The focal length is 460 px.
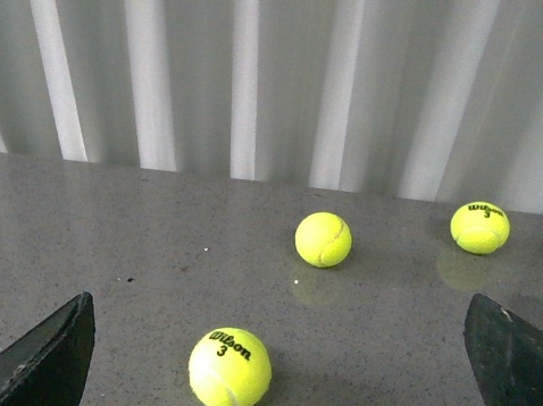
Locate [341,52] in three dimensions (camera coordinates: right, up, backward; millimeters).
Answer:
(95, 207, -638)

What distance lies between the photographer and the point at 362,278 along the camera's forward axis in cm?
55.2

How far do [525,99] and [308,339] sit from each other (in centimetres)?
47.1

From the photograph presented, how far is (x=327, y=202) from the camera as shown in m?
0.717

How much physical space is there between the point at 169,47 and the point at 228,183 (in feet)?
0.752

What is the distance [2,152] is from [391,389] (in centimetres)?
75.7

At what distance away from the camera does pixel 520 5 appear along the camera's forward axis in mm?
598

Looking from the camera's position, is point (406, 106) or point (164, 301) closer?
point (164, 301)

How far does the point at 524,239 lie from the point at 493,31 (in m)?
0.289

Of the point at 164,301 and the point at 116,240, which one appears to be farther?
the point at 116,240

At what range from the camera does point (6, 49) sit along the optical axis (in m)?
0.695

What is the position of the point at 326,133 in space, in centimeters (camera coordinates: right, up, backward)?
(8.3, 10.6, -70.3)

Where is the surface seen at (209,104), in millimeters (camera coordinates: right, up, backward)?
(-97, 153, -705)

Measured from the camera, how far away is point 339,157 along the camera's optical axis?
0.712m

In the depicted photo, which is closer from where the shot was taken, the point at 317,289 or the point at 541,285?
the point at 317,289

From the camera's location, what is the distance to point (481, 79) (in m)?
0.636

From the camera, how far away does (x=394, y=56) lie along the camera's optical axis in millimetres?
644

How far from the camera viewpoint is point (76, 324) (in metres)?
0.085

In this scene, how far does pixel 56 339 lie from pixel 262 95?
24.77 inches

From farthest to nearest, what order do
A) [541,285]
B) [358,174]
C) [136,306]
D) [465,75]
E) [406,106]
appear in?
[358,174] → [406,106] → [465,75] → [541,285] → [136,306]

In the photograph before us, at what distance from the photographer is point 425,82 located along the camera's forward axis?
659mm

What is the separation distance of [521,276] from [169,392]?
45.4 centimetres

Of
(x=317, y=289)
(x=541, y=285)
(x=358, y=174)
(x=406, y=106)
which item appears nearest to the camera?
(x=317, y=289)
